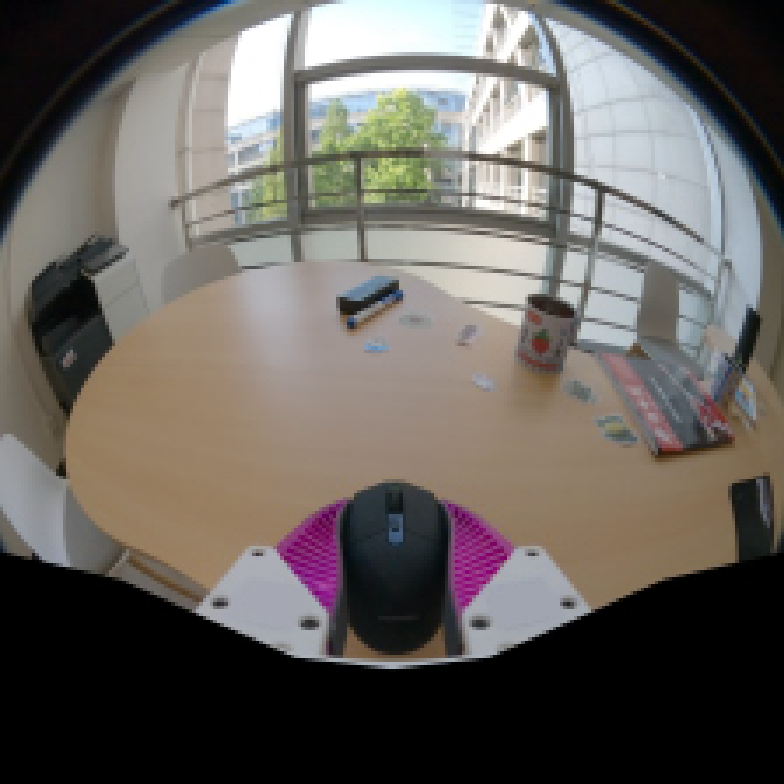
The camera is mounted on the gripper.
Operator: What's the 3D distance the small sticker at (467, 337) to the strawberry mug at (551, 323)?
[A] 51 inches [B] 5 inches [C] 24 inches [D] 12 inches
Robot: B
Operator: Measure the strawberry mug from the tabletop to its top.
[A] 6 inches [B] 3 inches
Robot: B
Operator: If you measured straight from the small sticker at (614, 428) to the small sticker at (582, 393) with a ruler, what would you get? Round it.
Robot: 3 inches.
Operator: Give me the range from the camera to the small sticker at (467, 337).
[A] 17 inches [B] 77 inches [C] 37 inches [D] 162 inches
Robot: A
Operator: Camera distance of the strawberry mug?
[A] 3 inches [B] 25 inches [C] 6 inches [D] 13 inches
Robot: D
